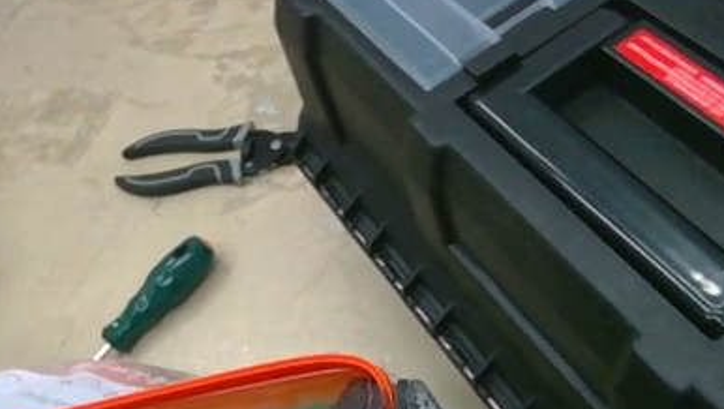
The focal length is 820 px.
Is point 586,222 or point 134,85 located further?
point 134,85

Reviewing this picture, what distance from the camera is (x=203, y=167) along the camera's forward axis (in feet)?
1.938

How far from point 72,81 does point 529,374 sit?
1.773 feet

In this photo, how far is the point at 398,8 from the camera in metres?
0.335

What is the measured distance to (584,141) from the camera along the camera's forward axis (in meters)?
0.273

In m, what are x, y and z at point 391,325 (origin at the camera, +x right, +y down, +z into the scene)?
(0.018, 0.072, 0.488)

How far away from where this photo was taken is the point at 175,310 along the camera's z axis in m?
0.538

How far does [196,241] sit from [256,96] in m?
0.153

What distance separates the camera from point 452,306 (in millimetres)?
348

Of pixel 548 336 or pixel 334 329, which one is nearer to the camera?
pixel 548 336

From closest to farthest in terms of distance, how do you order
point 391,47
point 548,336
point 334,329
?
point 548,336 → point 391,47 → point 334,329

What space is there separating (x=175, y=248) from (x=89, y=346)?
8.6cm

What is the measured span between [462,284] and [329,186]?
0.365 ft

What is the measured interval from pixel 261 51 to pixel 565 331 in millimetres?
460

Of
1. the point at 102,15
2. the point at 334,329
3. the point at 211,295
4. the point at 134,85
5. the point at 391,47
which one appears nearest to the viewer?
the point at 391,47

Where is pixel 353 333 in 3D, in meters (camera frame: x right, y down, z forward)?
(-0.005, 0.077, 0.493)

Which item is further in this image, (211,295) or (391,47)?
(211,295)

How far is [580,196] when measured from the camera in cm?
25.9

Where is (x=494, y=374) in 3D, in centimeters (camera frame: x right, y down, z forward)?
(5.5, 7.0, 33.4)

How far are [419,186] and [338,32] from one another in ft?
0.251

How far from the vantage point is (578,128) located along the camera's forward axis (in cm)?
28.2

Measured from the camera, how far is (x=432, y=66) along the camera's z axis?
312mm

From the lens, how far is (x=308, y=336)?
499mm
